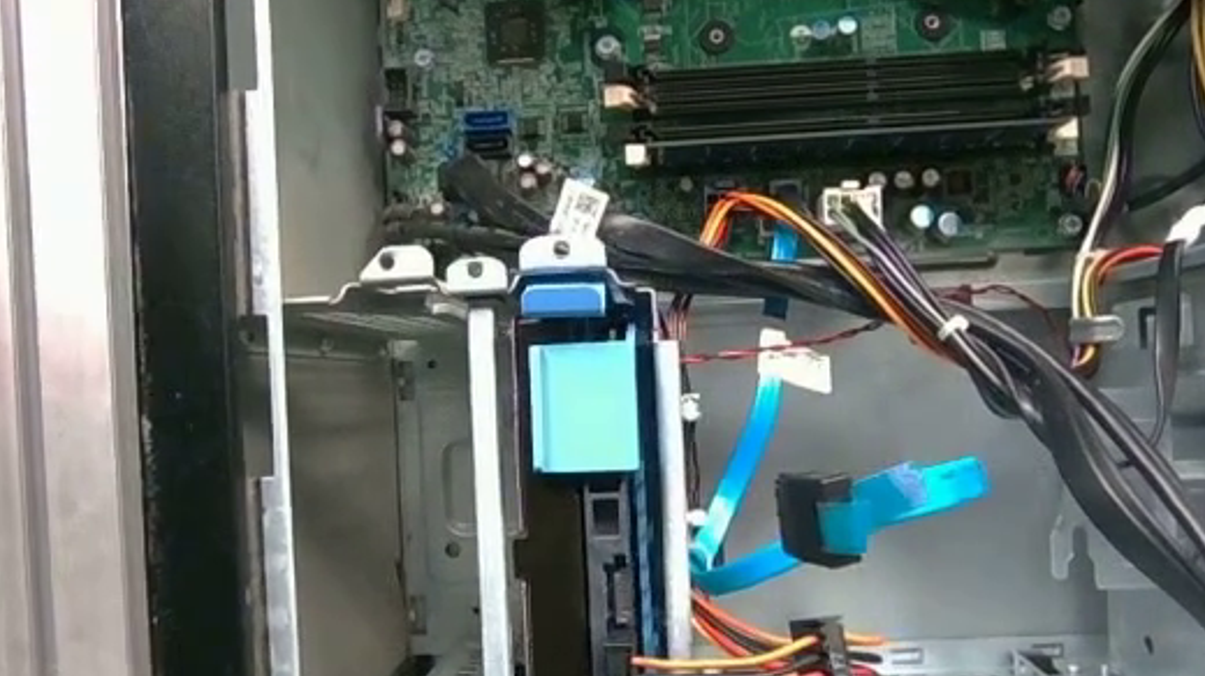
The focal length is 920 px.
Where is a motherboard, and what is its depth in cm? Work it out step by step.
Pixel: (661, 8)
Opposite edges: (383, 38), (1076, 38)
Apparent size = 1076 - 383 = 693 px
Physical size ≈ 24.3 cm
Depth = focal length × physical size / apparent size = 920 × 24.3 / 693 = 32.3 cm
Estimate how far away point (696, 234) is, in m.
0.33
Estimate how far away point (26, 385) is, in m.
0.36
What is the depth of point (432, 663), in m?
0.35
